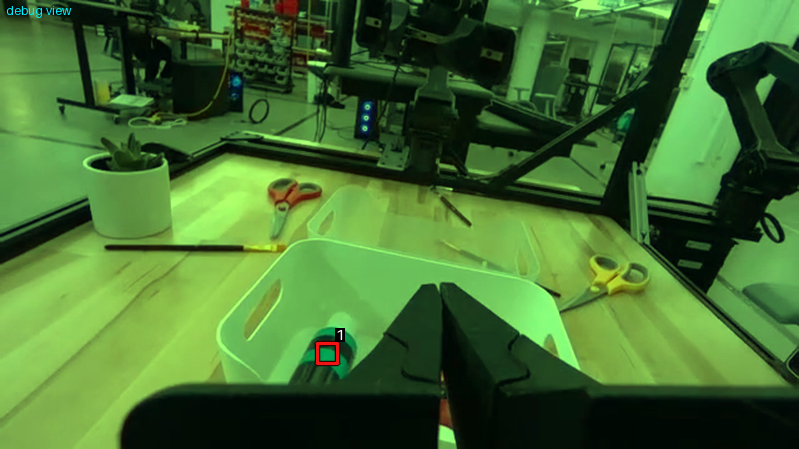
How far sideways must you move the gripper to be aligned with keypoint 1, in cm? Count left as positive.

+6

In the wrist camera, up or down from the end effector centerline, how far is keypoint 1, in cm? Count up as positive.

-11

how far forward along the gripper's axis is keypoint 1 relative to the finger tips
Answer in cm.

12

